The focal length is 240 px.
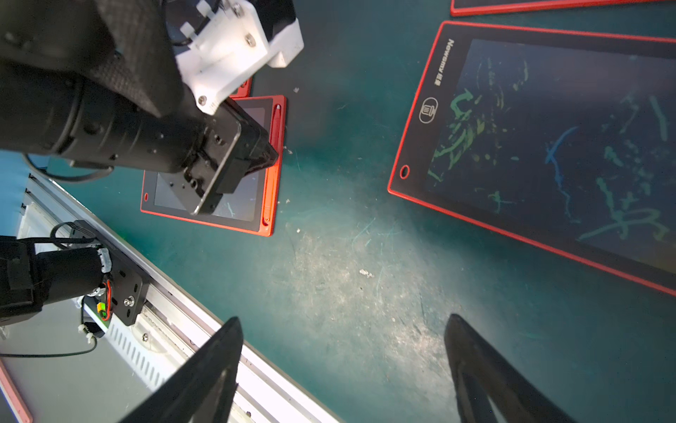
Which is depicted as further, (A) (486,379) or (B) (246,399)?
(B) (246,399)

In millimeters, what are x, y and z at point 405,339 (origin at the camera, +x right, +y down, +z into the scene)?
(58, 113, 203)

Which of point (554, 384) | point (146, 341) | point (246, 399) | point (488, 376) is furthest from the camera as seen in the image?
point (146, 341)

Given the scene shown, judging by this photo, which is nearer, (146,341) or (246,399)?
(246,399)

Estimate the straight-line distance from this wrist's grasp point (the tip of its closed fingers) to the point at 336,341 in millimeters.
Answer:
151

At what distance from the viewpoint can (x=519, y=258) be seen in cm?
17.8

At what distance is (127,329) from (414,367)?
389 millimetres

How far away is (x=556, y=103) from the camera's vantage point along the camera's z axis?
0.571 feet

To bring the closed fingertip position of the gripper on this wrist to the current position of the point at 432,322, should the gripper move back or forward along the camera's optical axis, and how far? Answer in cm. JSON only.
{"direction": "forward", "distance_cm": 10.1}

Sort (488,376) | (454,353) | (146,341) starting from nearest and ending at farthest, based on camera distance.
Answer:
(488,376)
(454,353)
(146,341)

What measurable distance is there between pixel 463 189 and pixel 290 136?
0.176 meters

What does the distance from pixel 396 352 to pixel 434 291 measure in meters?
0.061

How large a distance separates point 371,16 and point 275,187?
185 millimetres

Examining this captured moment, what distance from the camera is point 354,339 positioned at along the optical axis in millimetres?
219

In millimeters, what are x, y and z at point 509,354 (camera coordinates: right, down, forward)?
(128, 108, 176)

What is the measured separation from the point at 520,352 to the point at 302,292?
0.184 meters

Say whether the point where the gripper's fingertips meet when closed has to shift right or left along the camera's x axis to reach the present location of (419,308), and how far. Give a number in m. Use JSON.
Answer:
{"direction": "right", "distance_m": 0.068}

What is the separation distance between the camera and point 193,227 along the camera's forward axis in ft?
0.994

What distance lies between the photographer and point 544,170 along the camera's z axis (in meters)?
0.174

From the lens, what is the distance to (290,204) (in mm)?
253

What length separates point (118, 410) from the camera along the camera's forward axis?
0.330 meters

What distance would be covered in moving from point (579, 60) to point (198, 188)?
280mm

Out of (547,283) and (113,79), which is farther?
(547,283)

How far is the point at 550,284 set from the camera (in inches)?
6.69

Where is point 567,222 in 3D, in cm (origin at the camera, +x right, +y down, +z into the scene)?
(16.2, 1.7, 16.8)

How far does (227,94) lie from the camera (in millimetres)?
146

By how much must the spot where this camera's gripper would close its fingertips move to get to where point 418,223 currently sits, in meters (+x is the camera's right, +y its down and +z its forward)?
(0.069, -0.030, 0.110)
